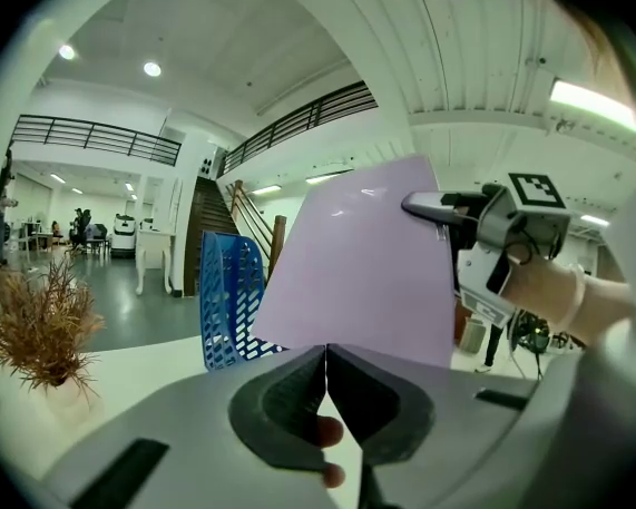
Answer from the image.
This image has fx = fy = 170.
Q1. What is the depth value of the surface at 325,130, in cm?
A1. 234.1 cm.

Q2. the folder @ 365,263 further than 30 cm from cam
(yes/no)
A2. No.

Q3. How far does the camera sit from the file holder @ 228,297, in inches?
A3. 14.2 in.

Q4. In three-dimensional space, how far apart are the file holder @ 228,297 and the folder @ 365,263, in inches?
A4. 12.8 in.

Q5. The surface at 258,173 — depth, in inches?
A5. 148.6 in.

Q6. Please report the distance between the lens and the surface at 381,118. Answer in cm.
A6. 180.1 cm.

